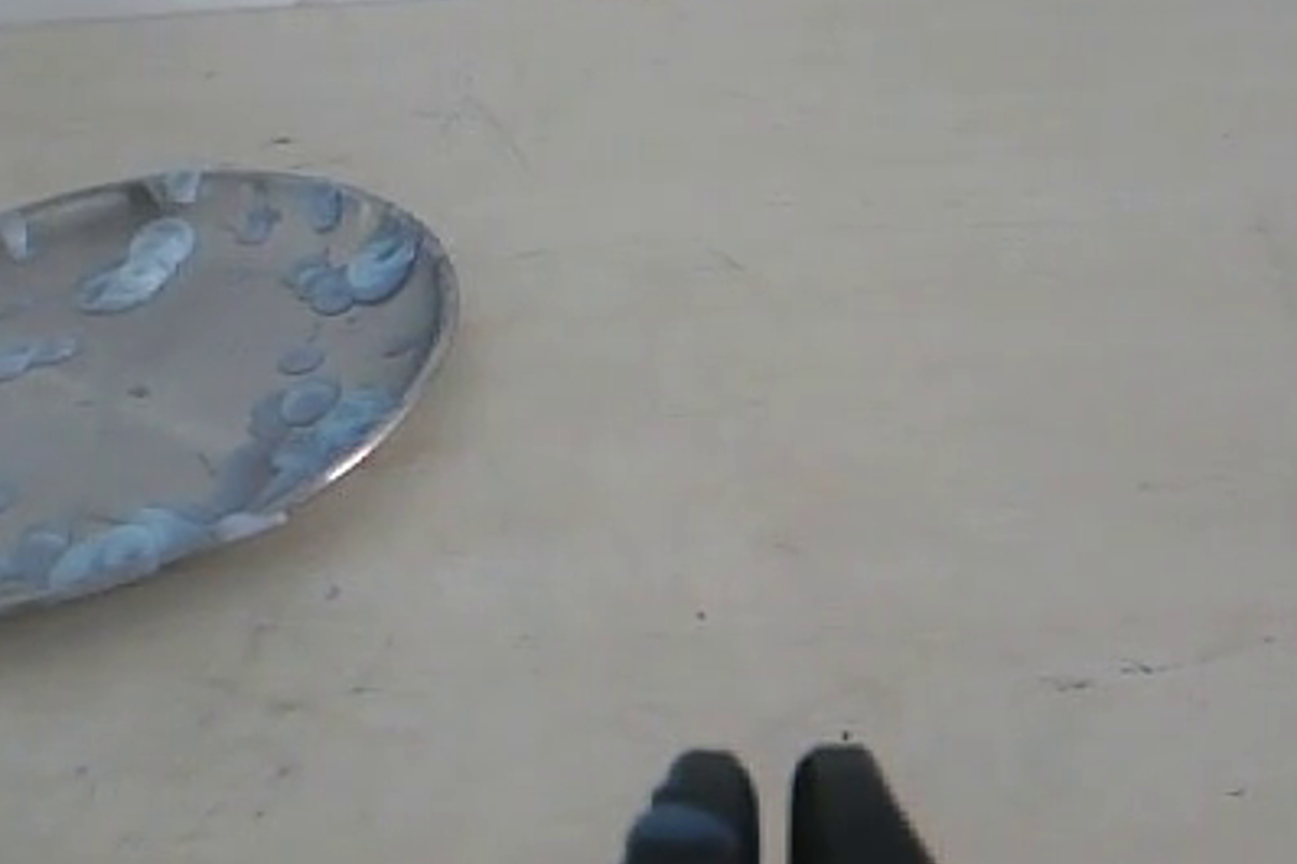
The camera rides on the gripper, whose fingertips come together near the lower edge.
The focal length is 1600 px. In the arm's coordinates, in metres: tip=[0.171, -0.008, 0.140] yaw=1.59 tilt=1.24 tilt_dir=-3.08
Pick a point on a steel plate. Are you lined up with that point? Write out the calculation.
Steel plate: at (76, 383)
Spot straight below the gripper: below the image
Gap right in the image ~ -0.224 m
Gap up in the image ~ 0.300 m
Image right, in the arm's axes = (cos(yaw), sin(yaw)) = (cos(1.59), sin(1.59)) = (-0.019, 1.000)
Image up, in the arm's axes = (-sin(yaw), cos(yaw)) = (-1.000, -0.019)
Move = gap right * image right + gap up * image up = -0.224 * (-0.019, 1.000) + 0.300 * (-1.000, -0.019) = (-0.296, -0.230) m
Target = tip + move = (0.171, -0.008) + (-0.296, -0.230) = (-0.125, -0.238) m
Length of the move = sqrt((-0.296)**2 + (-0.230)**2) = 0.375 m
Lined up (within 0.02 m)? 0.375 >= 0.02, so no
